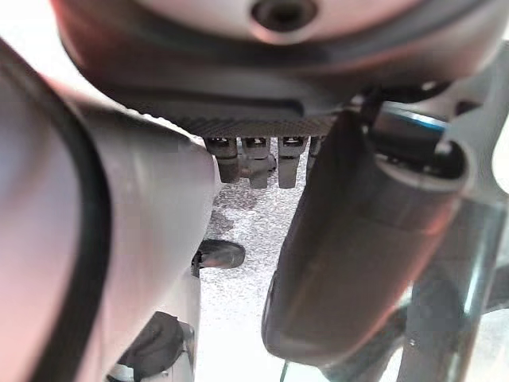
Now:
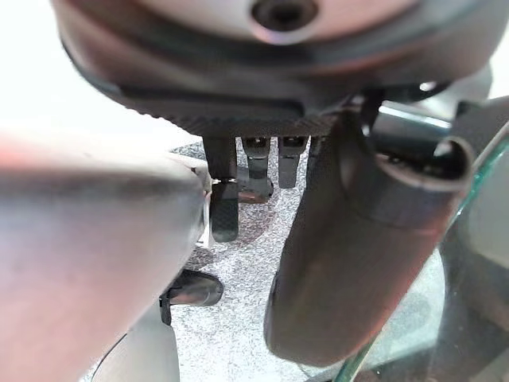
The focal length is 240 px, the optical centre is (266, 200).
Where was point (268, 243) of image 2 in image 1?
[278, 211]
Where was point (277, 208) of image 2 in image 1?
hidden
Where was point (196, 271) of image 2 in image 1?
[220, 240]
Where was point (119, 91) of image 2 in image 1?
on the gripper
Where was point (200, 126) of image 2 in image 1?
on the gripper
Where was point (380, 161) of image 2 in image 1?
on the gripper
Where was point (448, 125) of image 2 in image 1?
on the gripper
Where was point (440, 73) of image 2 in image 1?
on the gripper
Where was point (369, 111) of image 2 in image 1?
on the gripper
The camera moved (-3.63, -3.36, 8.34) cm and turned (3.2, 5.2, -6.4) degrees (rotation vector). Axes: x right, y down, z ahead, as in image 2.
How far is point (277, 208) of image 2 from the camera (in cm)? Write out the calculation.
Match in image 1: hidden, so can't triangulate
Estimated depth ≈ 53.6 cm
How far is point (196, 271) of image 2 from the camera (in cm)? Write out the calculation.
Match in image 1: (220, 240)
Lens distortion: small
With the camera's turn undone = (220, 240) rotated by (-3.2, -5.2, 6.4) degrees = (191, 248)
Shift in y = 248 - 271 = -23 px
Pixels from centre = 248 - 200 = 48 px
Depth = (focal length * move down - pixels from centre * move ahead) / shift = (240 * (-3.36) - 48 * 8.34) / (-23) = (-806.4 - 400.32) / (-23) = -1206.72 / (-23) = 52.5 cm
